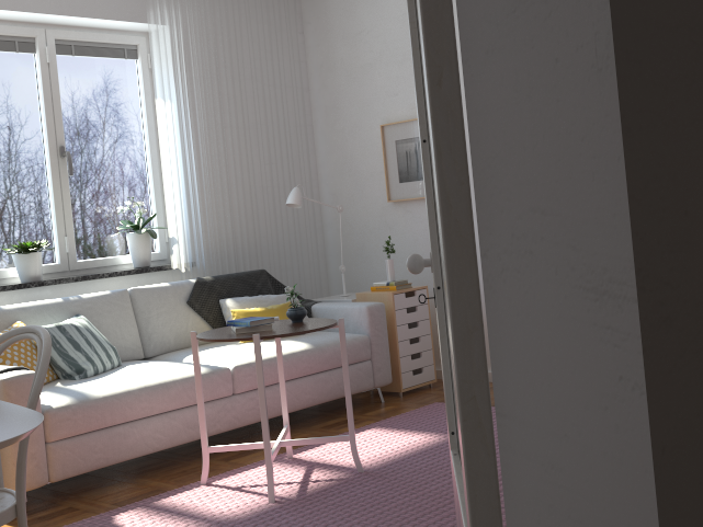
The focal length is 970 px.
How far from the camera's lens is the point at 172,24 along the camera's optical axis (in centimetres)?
603

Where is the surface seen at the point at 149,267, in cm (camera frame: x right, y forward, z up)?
(-123, 591, -3)

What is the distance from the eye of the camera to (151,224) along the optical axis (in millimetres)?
6277

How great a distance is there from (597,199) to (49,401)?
4078 mm

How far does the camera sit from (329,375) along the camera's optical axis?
5.44 m

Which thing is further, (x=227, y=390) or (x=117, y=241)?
(x=117, y=241)

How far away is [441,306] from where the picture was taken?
3.26 ft

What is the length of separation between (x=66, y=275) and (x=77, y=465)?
179 cm

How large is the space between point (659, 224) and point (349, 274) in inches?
251

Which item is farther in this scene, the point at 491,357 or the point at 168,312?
the point at 168,312

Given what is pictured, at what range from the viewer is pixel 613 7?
52 centimetres

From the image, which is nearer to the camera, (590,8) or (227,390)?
(590,8)

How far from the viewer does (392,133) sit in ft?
21.2

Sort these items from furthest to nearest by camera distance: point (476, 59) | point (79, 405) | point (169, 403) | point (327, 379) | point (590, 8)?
1. point (327, 379)
2. point (169, 403)
3. point (79, 405)
4. point (476, 59)
5. point (590, 8)

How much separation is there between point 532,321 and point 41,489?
439cm

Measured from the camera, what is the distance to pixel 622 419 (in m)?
0.54

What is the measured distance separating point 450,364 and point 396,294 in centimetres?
531

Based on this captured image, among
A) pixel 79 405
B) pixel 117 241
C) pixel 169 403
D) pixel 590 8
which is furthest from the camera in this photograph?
pixel 117 241

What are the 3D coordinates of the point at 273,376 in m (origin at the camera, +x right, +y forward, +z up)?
(-0.41, 5.13, -0.59)

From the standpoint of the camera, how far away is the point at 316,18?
22.6 ft

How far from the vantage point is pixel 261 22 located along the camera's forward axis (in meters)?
6.57

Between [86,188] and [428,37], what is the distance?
5.61m

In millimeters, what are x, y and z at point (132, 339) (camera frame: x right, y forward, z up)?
(-1209, 5362, -416)
